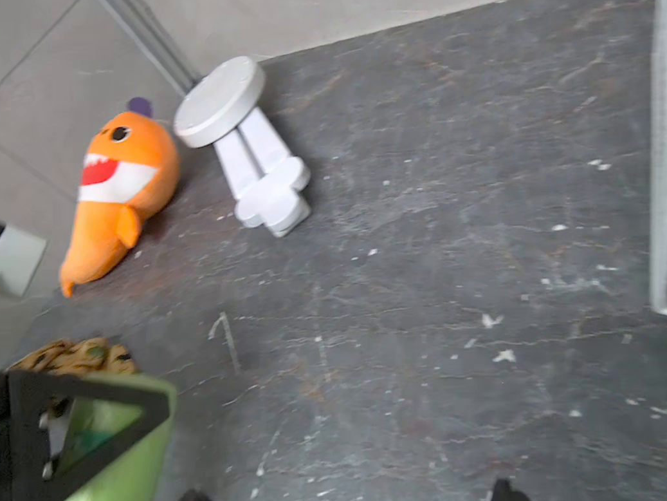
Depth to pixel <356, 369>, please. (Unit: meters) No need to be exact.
0.30 meters
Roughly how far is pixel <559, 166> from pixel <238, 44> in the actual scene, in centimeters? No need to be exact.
57 centimeters
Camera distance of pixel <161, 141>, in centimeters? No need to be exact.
53 centimeters
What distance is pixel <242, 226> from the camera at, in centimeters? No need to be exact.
46 centimeters
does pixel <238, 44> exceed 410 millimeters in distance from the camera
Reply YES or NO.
YES
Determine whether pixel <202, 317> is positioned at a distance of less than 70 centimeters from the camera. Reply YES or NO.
YES
